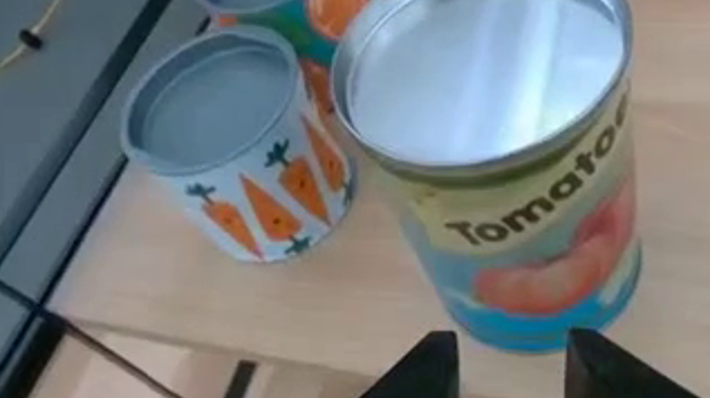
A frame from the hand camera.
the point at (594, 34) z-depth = 15.9 cm.
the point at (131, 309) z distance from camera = 28.9 cm.
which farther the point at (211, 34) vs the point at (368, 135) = The point at (211, 34).
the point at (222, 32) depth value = 26.9 cm.
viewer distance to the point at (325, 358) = 24.6 cm.
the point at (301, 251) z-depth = 27.4 cm.
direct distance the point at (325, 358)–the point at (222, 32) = 12.2 cm.
